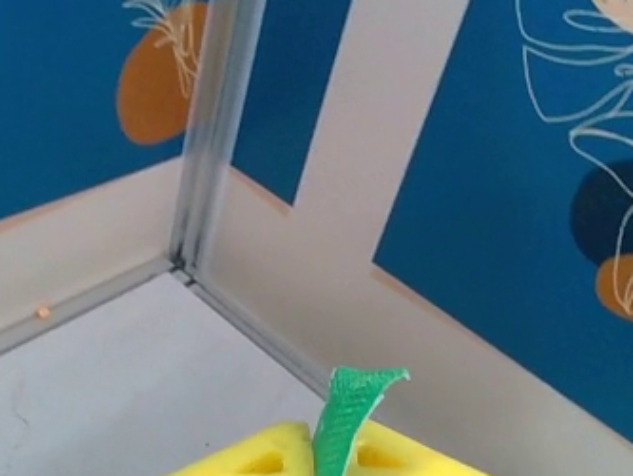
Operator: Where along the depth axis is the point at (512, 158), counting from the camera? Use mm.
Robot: About 652 mm from the camera.
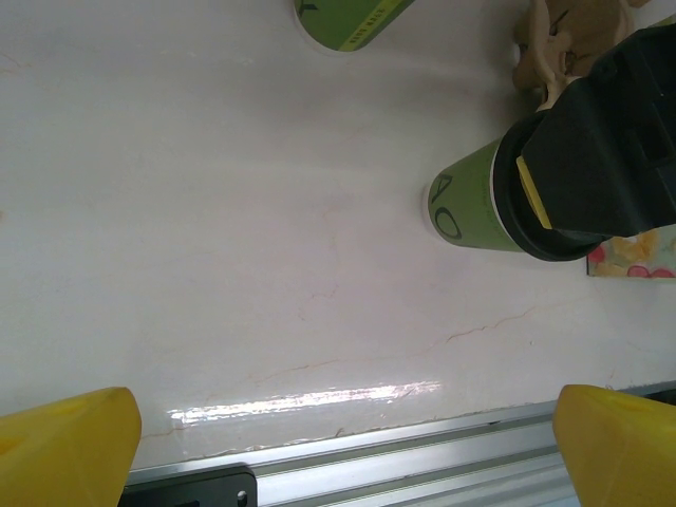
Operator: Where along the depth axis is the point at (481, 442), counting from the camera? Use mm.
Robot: About 349 mm from the camera.
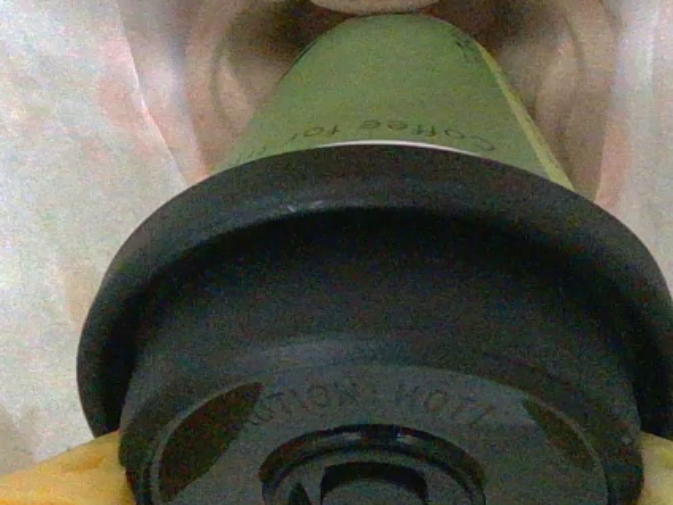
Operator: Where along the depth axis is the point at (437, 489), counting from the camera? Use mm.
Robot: About 69 mm from the camera.
